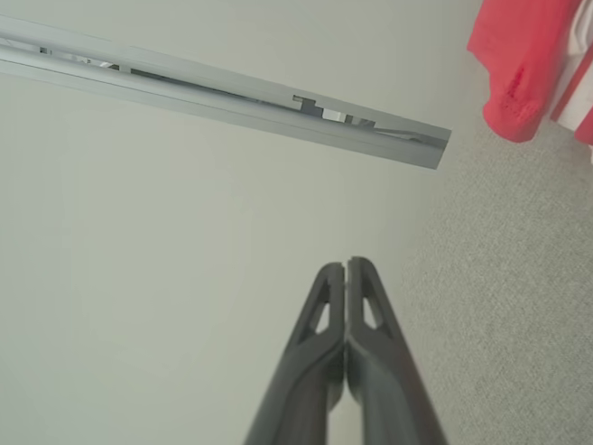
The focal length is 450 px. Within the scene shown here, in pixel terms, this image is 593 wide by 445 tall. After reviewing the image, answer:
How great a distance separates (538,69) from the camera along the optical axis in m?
0.168

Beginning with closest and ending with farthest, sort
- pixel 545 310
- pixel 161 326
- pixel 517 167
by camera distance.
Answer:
pixel 545 310 → pixel 517 167 → pixel 161 326

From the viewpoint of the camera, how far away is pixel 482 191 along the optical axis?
11.70 inches

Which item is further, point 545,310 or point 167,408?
point 167,408

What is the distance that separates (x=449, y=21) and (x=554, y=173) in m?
0.456

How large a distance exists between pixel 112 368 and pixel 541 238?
2.920ft

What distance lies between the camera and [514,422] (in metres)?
0.209

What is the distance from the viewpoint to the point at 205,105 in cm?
68.0

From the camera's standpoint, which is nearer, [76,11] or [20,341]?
[76,11]

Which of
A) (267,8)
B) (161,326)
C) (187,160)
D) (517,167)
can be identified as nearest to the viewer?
(517,167)

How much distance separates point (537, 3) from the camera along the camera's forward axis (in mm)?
169

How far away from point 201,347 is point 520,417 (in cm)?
74.6

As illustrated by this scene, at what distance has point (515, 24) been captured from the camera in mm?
190

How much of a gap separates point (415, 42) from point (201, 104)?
320 millimetres

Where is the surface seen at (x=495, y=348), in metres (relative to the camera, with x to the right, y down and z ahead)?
(0.111, 0.071, 0.238)

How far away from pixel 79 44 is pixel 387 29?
0.424 m

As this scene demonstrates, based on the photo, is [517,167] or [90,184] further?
[90,184]

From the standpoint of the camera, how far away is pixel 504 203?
266 mm

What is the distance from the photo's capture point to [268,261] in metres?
0.787

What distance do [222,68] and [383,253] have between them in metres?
0.389

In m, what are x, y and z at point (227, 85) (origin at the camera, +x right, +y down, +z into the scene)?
(-0.097, -0.198, 0.663)

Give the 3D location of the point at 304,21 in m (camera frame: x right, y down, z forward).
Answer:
(0.012, -0.273, 0.614)

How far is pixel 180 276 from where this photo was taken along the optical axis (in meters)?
0.809
